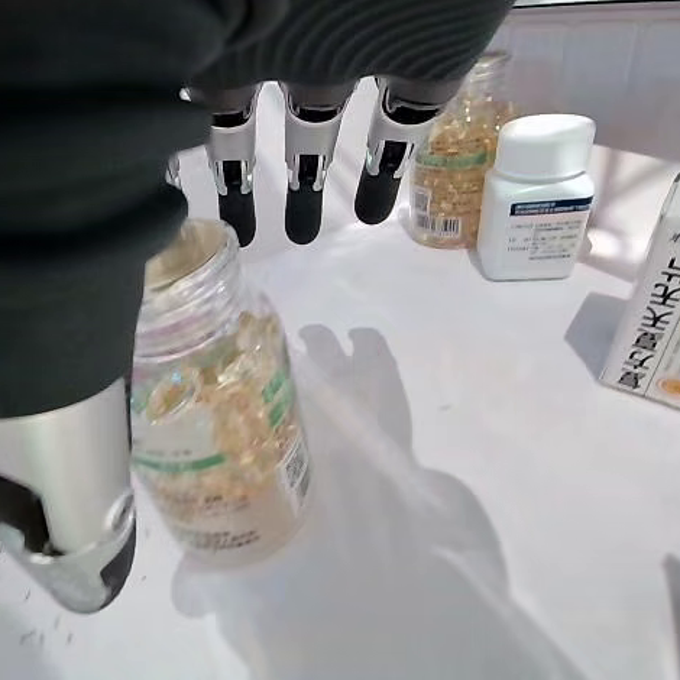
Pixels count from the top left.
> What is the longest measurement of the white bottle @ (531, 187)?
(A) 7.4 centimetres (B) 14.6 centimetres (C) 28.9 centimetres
A
